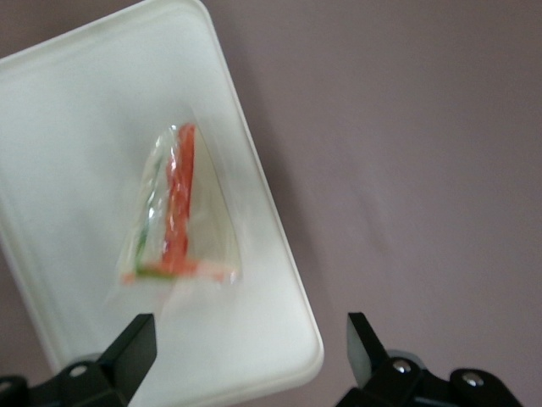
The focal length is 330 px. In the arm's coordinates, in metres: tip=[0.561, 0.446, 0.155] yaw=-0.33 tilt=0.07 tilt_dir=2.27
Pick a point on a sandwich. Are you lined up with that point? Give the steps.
Sandwich: pixel (174, 212)
Going straight down, the gripper lands at: (276, 244)
Gap right in the picture ≈ -0.077 m
Gap up in the picture ≈ 0.038 m
Picture right, in the arm's axes = (cos(yaw), sin(yaw)) = (cos(-0.33), sin(-0.33)) = (0.946, -0.324)
Picture up, in the arm's axes = (-sin(yaw), cos(yaw)) = (0.324, 0.946)
Move = gap right * picture right + gap up * picture up = -0.077 * (0.946, -0.324) + 0.038 * (0.324, 0.946) = (-0.061, 0.061) m
Target = tip + move = (0.561, 0.446) + (-0.061, 0.061) = (0.500, 0.507) m
Length of the move = sqrt((-0.061)^2 + 0.061^2) = 0.086 m
Lined up (within 0.02 m)? 0.086 >= 0.02, so no
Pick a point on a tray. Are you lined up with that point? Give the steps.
Tray: pixel (76, 110)
Going straight down, the gripper lands at: (276, 244)
Gap right in the picture ≈ -0.190 m
Gap up in the picture ≈ 0.133 m
Picture right, in the arm's axes = (cos(yaw), sin(yaw)) = (cos(-0.33), sin(-0.33)) = (0.946, -0.324)
Picture up, in the arm's axes = (-sin(yaw), cos(yaw)) = (0.324, 0.946)
Move = gap right * picture right + gap up * picture up = -0.190 * (0.946, -0.324) + 0.133 * (0.324, 0.946) = (-0.137, 0.187) m
Target = tip + move = (0.561, 0.446) + (-0.137, 0.187) = (0.424, 0.633) m
Length of the move = sqrt((-0.137)^2 + 0.187^2) = 0.232 m
Lined up (within 0.02 m)? 0.232 >= 0.02, so no
